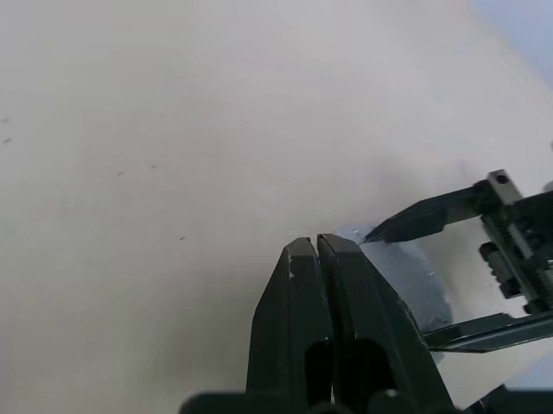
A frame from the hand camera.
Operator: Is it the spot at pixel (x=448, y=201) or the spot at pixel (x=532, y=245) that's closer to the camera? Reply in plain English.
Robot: The spot at pixel (x=532, y=245), I think.
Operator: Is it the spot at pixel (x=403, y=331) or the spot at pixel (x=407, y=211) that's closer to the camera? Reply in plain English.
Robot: The spot at pixel (x=403, y=331), I think.
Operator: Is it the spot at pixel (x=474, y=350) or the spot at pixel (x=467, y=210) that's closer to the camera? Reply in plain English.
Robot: The spot at pixel (x=474, y=350), I think.
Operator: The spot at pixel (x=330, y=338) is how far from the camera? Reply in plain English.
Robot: Approximately 6 centimeters.
